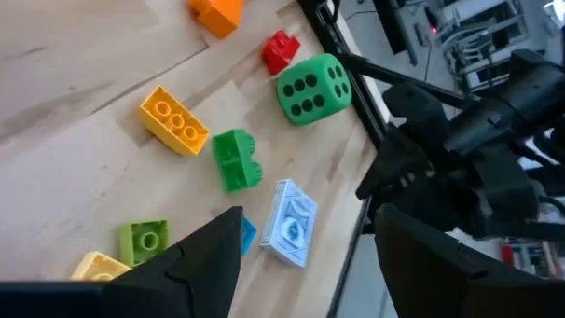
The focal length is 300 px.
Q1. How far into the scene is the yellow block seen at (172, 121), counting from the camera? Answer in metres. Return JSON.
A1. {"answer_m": 0.28}

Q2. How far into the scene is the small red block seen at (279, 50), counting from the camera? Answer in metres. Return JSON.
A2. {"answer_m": 0.42}

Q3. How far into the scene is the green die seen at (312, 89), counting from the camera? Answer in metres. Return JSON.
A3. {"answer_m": 0.40}

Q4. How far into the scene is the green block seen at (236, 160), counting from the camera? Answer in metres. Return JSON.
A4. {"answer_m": 0.31}

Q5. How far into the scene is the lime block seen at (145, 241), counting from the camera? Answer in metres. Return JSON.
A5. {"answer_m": 0.23}

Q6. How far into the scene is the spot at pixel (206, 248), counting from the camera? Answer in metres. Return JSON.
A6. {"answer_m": 0.07}

